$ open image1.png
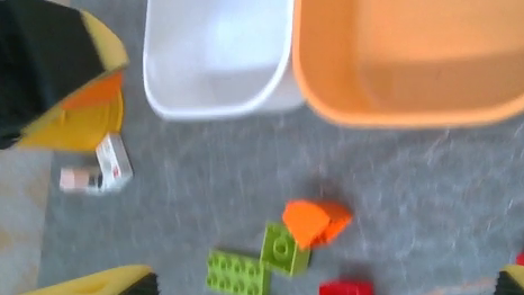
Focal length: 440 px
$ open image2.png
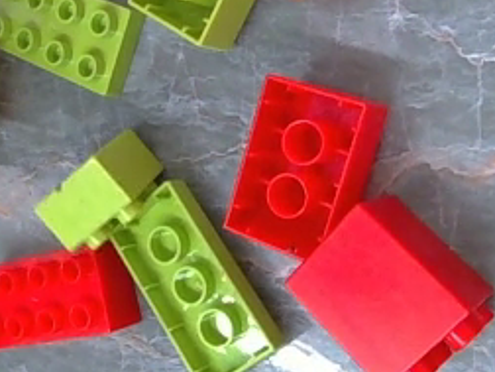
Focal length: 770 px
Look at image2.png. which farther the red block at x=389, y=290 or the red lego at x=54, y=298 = red lego
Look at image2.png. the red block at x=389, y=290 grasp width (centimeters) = 4
